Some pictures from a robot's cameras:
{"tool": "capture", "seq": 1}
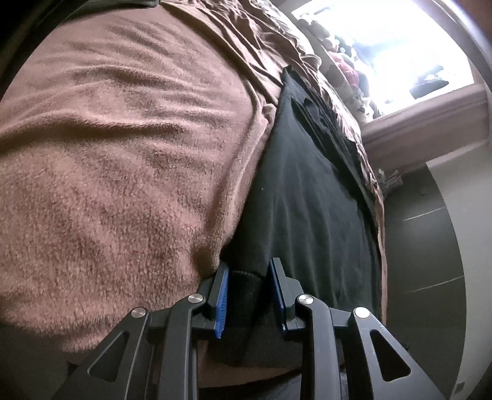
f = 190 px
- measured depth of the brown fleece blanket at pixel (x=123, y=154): 76 mm
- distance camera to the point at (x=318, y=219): 205 mm
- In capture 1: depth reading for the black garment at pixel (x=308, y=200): 202 mm
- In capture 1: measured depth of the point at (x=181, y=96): 116 mm
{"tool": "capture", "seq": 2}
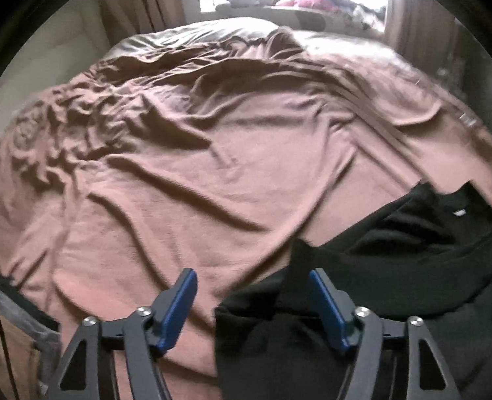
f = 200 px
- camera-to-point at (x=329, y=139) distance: 251 mm
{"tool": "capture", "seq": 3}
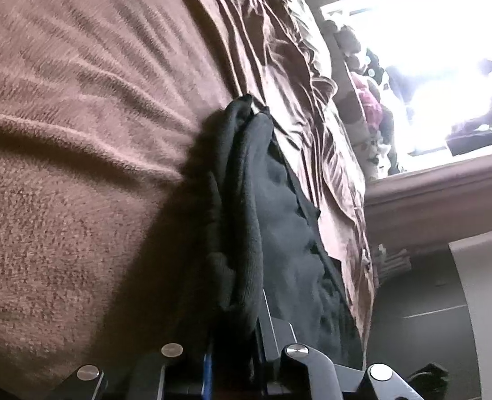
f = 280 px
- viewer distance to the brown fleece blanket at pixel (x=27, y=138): 81 mm
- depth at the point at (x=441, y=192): 1649 mm
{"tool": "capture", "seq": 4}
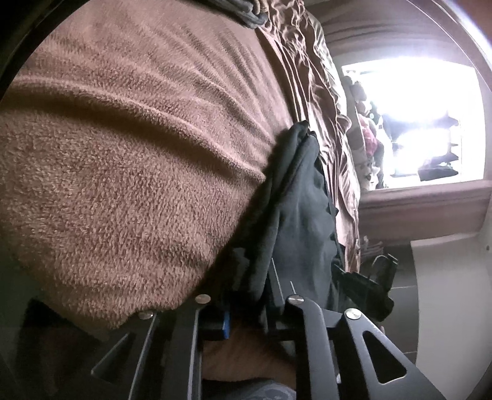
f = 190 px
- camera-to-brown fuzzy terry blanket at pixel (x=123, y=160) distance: 59 mm
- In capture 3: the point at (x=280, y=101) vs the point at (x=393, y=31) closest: The point at (x=280, y=101)
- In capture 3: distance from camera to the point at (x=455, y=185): 1583 mm
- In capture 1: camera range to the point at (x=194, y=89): 130 mm
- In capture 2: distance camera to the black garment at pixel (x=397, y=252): 137 mm
